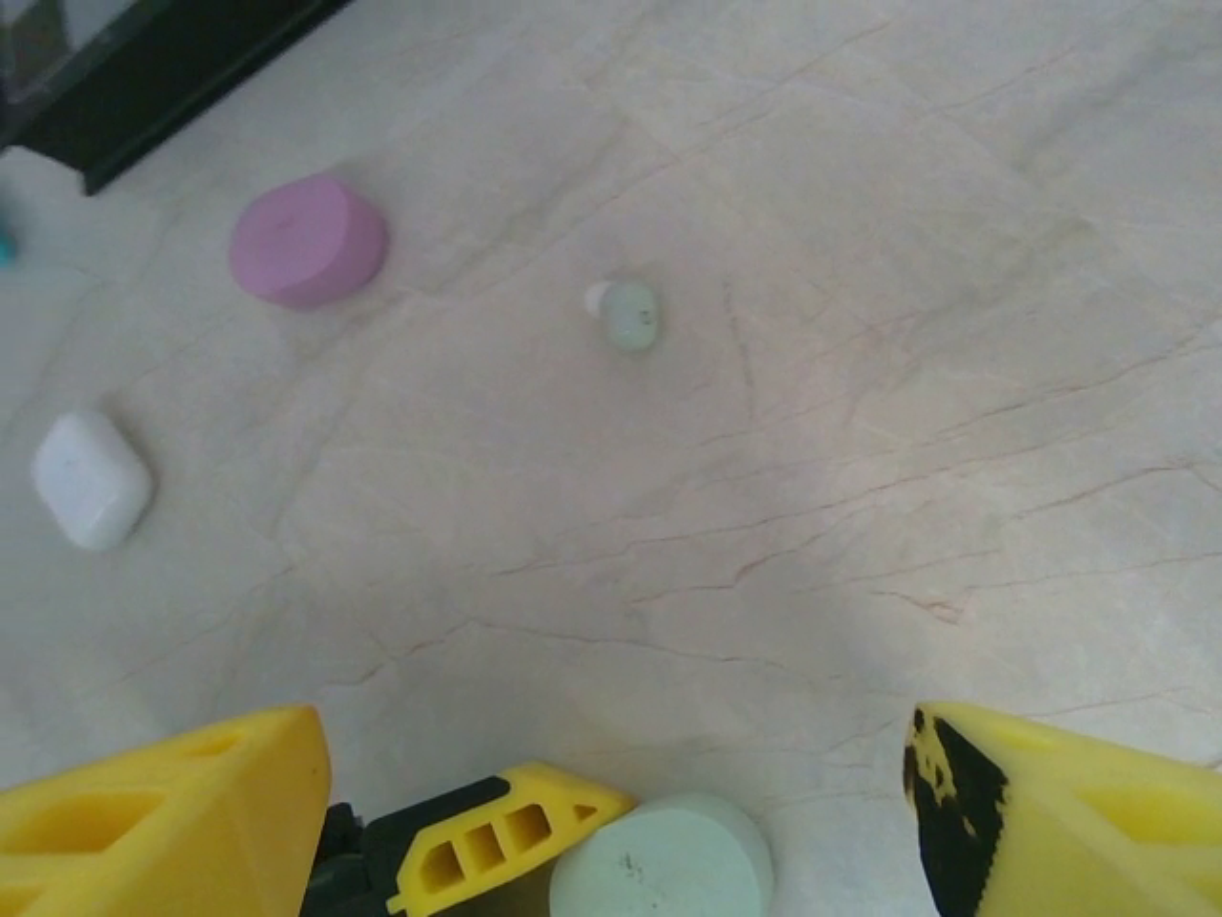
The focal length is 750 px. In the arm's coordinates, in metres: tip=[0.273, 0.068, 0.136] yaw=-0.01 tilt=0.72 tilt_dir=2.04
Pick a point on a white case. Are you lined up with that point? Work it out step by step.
White case: at (90, 478)
Where the gripper would land if it went straight down: (787, 655)
Gap right in the picture ≈ -0.274 m
Gap up in the picture ≈ 0.066 m
Picture right, in the arm's axes = (cos(yaw), sin(yaw)) = (cos(-0.01), sin(-0.01)) = (1.000, -0.010)
Picture up, in the arm's axes = (-sin(yaw), cos(yaw)) = (0.010, 1.000)
Move = gap right · picture right + gap up · picture up = -0.274 · (1.000, -0.010) + 0.066 · (0.010, 1.000) = (-0.273, 0.069) m
Goal = tip + move = (0.273, 0.068) + (-0.273, 0.069) = (0.000, 0.137) m
Length of the move = √((-0.273)² + 0.069²) = 0.282 m
Lined up (within 0.02 m)? 0.282 ≥ 0.02, so no
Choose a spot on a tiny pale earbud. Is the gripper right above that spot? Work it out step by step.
Tiny pale earbud: at (623, 316)
Where the gripper would land if it went straight down: (787, 655)
Gap right in the picture ≈ -0.041 m
Gap up in the picture ≈ 0.101 m
Picture right, in the arm's axes = (cos(yaw), sin(yaw)) = (cos(-0.01), sin(-0.01)) = (1.000, -0.010)
Picture up, in the arm's axes = (-sin(yaw), cos(yaw)) = (0.010, 1.000)
Move = gap right · picture right + gap up · picture up = -0.041 · (1.000, -0.010) + 0.101 · (0.010, 1.000) = (-0.040, 0.101) m
Goal = tip + move = (0.273, 0.068) + (-0.040, 0.101) = (0.233, 0.169) m
Length of the move = √((-0.040)² + 0.101²) = 0.109 m
Lined up (within 0.02 m)? 0.109 ≥ 0.02, so no
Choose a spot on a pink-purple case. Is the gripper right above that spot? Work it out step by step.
Pink-purple case: at (306, 239)
Where the gripper would land if it went straight down: (787, 655)
Gap right in the picture ≈ -0.154 m
Gap up in the picture ≈ 0.142 m
Picture right, in the arm's axes = (cos(yaw), sin(yaw)) = (cos(-0.01), sin(-0.01)) = (1.000, -0.010)
Picture up, in the arm's axes = (-sin(yaw), cos(yaw)) = (0.010, 1.000)
Move = gap right · picture right + gap up · picture up = -0.154 · (1.000, -0.010) + 0.142 · (0.010, 1.000) = (-0.153, 0.144) m
Goal = tip + move = (0.273, 0.068) + (-0.153, 0.144) = (0.120, 0.212) m
Length of the move = √((-0.153)² + 0.144²) = 0.210 m
Lined up (within 0.02 m)? 0.210 ≥ 0.02, so no
